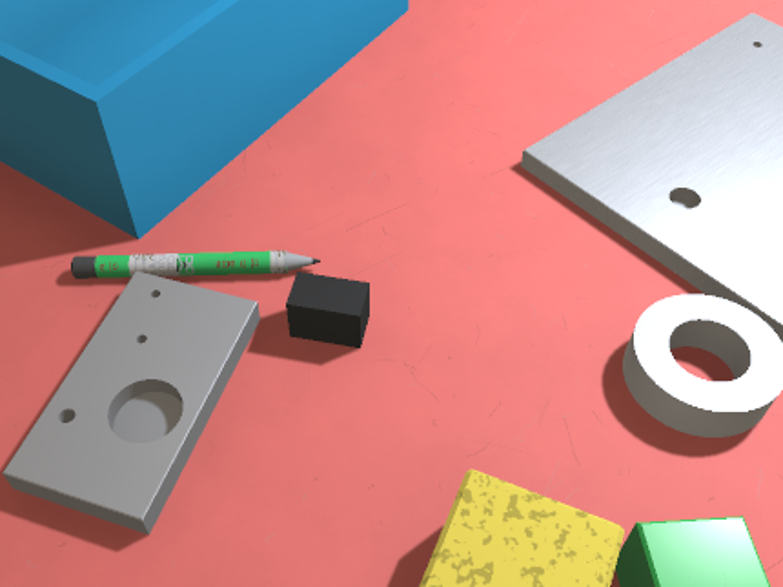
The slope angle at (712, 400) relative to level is 1°.
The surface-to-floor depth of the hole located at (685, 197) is 0.8 centimetres.
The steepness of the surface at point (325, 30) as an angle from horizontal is 90°.
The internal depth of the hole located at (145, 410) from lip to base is 0.9 centimetres.
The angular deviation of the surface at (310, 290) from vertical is 90°.
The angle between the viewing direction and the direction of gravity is 41°.
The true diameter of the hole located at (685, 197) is 1.5 centimetres.
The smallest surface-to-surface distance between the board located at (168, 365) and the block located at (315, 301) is 1.6 centimetres.
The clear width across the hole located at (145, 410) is 3.1 centimetres.
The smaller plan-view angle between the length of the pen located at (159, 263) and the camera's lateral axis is 3°.
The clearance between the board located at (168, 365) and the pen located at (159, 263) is 0.4 centimetres.
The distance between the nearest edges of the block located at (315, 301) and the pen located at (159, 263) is 1.8 centimetres.
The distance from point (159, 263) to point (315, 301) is 8.6 centimetres.
